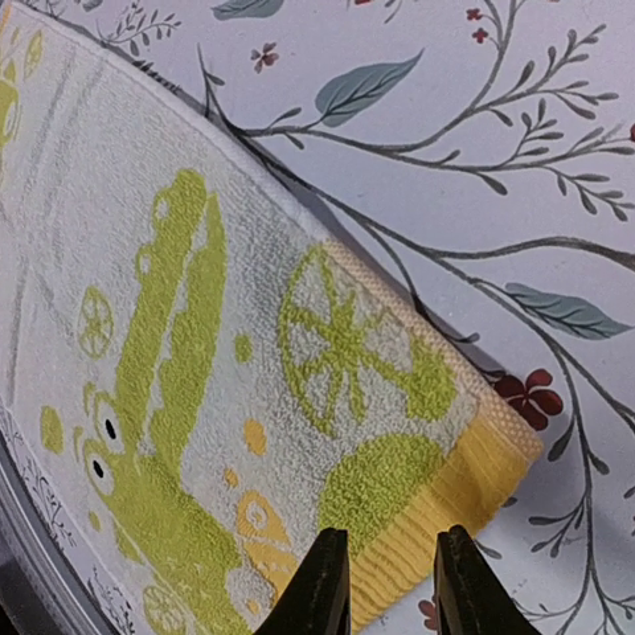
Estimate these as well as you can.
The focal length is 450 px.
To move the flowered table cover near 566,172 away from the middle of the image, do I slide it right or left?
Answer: right
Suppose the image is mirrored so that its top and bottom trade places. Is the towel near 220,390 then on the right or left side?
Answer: left
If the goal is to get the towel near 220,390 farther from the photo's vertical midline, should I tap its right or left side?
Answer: right
